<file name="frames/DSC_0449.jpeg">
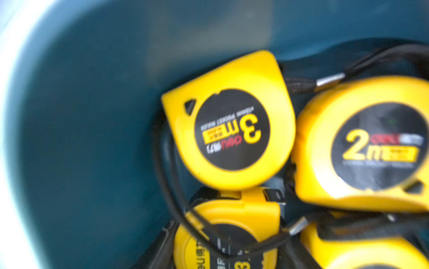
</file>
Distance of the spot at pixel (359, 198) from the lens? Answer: About 61 mm.
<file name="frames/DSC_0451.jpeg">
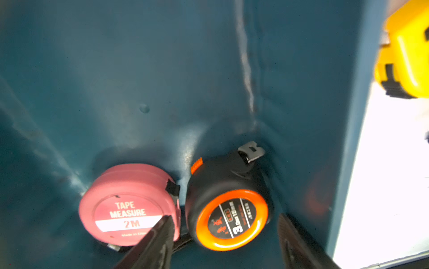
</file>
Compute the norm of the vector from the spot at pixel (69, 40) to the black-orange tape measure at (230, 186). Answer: About 106 mm.
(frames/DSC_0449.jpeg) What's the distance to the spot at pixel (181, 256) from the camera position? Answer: About 74 mm.
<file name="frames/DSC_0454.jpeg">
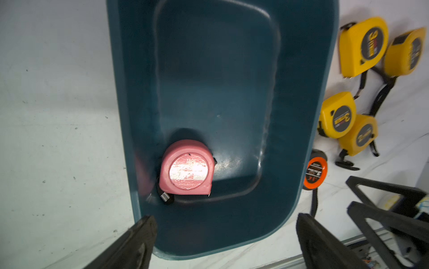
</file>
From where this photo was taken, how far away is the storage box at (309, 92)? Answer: About 146 mm.
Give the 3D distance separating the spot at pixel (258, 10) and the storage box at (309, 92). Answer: About 95 mm.
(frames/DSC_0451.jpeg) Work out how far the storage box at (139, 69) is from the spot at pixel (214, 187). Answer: About 74 mm.
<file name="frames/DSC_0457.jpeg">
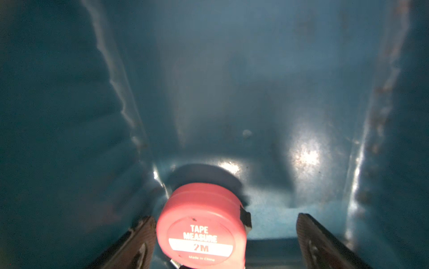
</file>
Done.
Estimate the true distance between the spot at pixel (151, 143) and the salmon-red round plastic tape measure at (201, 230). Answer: About 57 mm.
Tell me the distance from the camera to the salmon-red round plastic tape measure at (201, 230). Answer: About 88 mm.
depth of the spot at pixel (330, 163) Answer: About 89 mm.
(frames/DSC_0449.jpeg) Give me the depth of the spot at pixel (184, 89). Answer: About 66 mm.
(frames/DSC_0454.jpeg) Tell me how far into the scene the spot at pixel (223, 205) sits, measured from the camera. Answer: About 199 mm.
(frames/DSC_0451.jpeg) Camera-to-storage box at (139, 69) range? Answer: About 82 mm.
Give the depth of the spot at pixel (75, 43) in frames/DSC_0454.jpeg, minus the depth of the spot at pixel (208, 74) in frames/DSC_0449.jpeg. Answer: 59 mm.
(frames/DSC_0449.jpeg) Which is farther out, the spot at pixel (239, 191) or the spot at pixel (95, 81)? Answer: The spot at pixel (239, 191).
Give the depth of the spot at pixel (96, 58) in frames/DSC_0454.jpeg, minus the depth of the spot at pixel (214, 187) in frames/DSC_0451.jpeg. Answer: 46 mm.
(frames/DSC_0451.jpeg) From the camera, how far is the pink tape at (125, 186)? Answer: About 90 mm.
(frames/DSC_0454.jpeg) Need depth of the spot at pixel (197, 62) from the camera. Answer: About 154 mm.
